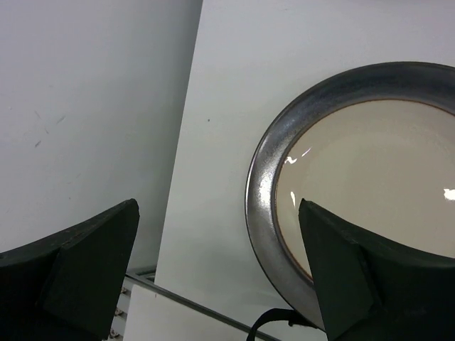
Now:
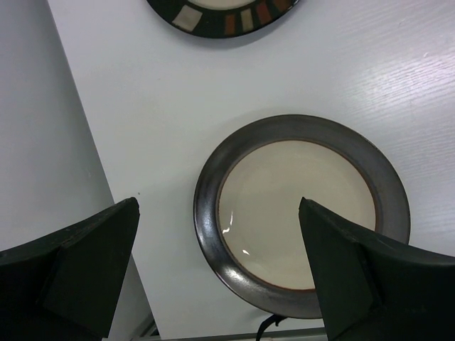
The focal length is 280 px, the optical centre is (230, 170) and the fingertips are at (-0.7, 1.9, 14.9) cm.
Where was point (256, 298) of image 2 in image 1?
[278, 278]
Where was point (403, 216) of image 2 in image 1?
out of view
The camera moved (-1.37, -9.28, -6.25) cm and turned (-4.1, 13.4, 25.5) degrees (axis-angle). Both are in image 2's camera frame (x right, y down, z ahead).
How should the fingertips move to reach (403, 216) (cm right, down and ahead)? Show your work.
Match in image 1: out of view, so can't triangulate
Estimated depth ≈ 26.6 cm
Right of the camera ≈ 16.7 cm
Down from the camera ≈ 4.4 cm
From the fingertips = (right, down, depth) − fingertips = (16.7, 4.4, 26.6) − (-0.7, 1.9, 14.9) = (17.4, 2.5, 11.7) cm
If I closed now, would that point be between the fingertips? no
